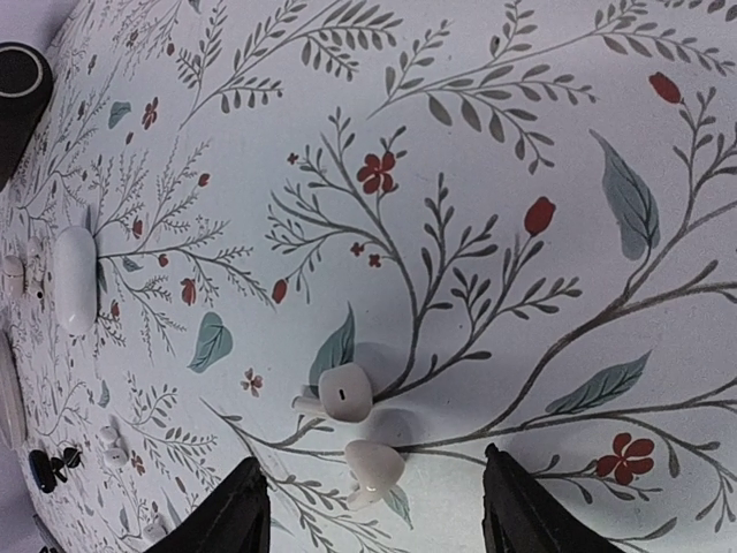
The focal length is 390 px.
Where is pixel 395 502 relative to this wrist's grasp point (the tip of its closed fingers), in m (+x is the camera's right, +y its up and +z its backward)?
(0.007, -0.021, -0.017)

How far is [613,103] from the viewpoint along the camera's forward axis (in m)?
0.080

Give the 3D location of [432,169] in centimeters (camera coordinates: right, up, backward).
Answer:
(1.7, 2.8, -10.4)

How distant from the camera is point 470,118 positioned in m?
0.098

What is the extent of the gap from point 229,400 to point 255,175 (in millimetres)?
87

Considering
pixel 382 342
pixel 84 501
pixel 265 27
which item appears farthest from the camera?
pixel 84 501

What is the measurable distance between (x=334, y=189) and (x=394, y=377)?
0.193 feet

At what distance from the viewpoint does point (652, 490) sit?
7.5 cm

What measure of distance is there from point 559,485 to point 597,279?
0.056 metres

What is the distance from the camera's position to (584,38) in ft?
0.267

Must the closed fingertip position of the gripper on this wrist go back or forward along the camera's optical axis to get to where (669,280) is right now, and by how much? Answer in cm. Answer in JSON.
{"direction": "back", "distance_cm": 1.8}

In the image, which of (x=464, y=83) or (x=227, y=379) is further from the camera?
(x=227, y=379)

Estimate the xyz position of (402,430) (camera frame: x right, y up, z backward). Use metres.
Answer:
(0.010, -0.046, -0.109)

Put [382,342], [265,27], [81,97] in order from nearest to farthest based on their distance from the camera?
[382,342], [265,27], [81,97]

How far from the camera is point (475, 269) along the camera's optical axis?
0.325ft

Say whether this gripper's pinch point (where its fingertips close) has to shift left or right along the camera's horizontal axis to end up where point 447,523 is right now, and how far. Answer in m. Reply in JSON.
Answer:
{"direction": "right", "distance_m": 0.022}

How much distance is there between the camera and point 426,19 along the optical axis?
0.335ft

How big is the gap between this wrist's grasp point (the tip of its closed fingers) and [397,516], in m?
0.032

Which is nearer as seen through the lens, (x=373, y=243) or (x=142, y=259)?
(x=373, y=243)

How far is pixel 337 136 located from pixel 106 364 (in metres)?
0.199

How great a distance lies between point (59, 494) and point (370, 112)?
524mm

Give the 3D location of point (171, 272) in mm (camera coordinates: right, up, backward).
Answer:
(-89, 1, -160)

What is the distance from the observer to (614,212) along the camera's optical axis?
0.082 metres

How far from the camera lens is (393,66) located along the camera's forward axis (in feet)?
0.355

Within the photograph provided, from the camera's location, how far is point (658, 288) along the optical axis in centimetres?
7.7

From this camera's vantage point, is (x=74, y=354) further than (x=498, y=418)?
Yes

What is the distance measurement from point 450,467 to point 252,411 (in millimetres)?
76
